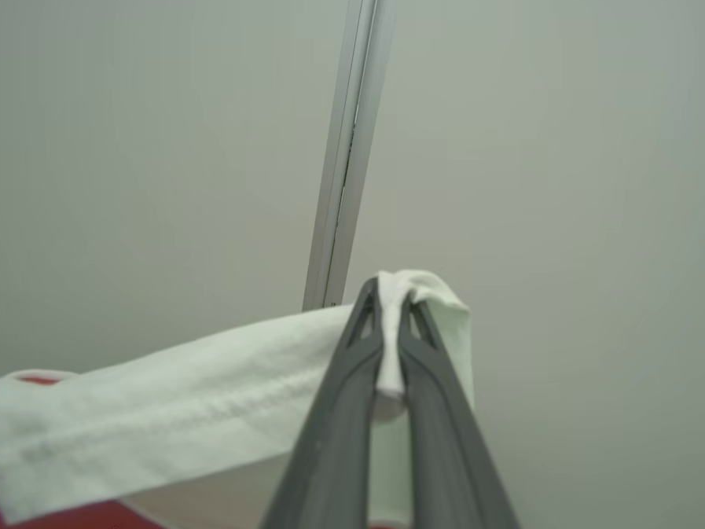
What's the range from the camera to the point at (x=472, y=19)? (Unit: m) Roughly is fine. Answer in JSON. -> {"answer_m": 0.56}
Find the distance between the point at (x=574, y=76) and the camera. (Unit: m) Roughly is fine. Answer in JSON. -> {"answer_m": 0.54}
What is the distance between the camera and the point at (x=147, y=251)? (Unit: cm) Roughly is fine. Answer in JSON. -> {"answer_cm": 73}
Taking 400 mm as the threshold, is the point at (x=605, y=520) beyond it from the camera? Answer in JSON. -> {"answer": true}
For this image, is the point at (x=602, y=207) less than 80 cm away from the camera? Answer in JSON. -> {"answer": true}
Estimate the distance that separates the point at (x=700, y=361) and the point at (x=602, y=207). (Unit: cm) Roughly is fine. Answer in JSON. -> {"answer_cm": 32}
